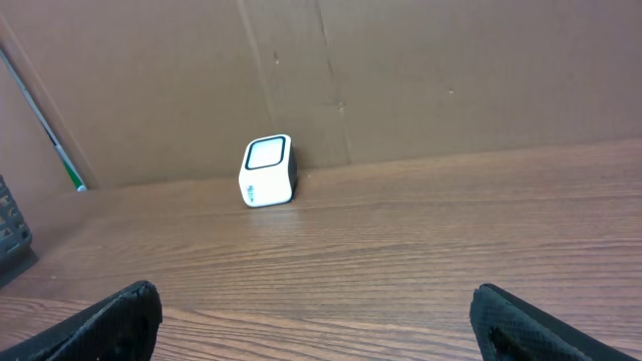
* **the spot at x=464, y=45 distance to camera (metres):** 0.50
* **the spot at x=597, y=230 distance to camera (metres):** 0.34
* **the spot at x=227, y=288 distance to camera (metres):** 0.40
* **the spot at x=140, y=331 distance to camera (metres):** 0.09
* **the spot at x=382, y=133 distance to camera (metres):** 0.61
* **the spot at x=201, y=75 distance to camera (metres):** 0.67
